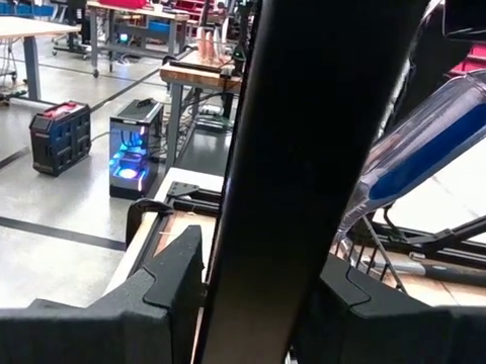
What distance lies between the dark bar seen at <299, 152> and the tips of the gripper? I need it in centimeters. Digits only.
5.7
